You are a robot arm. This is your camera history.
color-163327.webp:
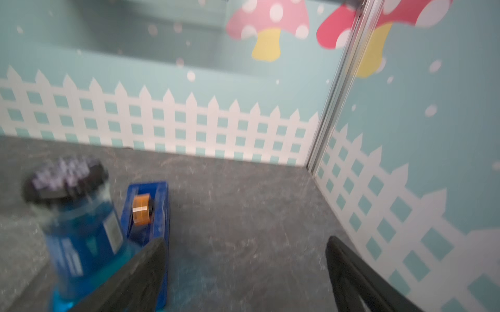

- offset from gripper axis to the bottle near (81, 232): left: 9 cm, up: 0 cm
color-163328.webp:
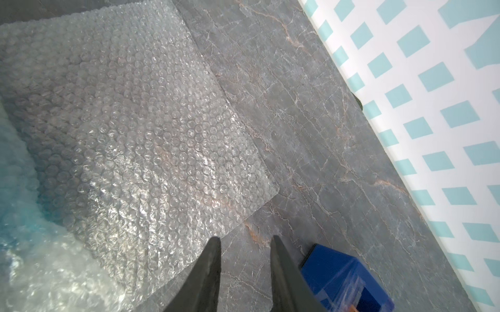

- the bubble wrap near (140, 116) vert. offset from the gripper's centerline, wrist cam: up: 3 cm
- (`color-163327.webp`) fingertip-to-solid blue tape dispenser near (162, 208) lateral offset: left: 12 cm
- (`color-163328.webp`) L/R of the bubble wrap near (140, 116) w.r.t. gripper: left
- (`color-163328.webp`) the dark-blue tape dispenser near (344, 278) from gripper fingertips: 14 cm
